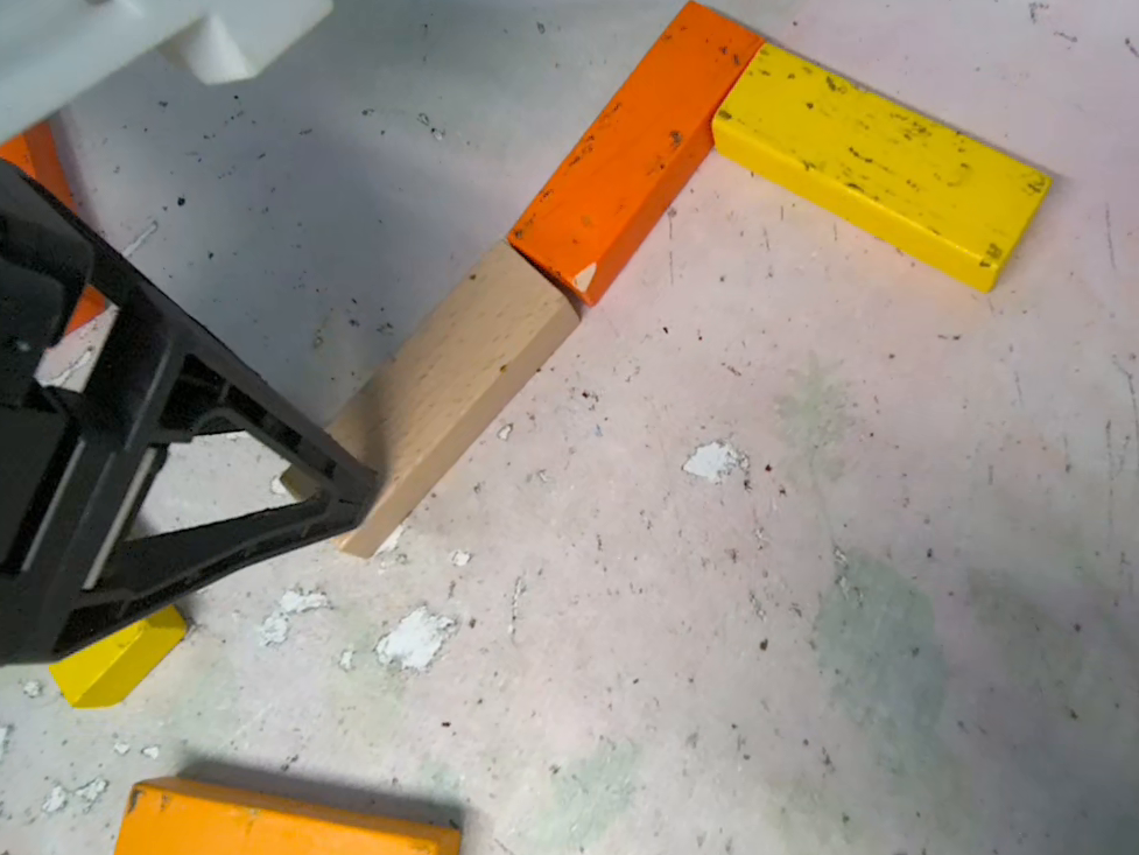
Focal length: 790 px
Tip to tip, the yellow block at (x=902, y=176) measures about 0.089 meters.
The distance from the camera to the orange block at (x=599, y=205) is 0.225 meters.
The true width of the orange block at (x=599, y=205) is 0.032 meters.
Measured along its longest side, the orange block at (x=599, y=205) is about 0.090 meters.
